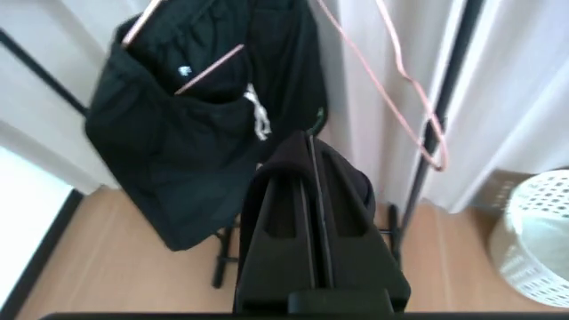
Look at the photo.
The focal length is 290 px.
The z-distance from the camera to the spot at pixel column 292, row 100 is 631 millimetres.
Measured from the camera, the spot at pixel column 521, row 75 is 632 millimetres away.
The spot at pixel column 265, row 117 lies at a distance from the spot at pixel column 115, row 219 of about 1428 millimetres.
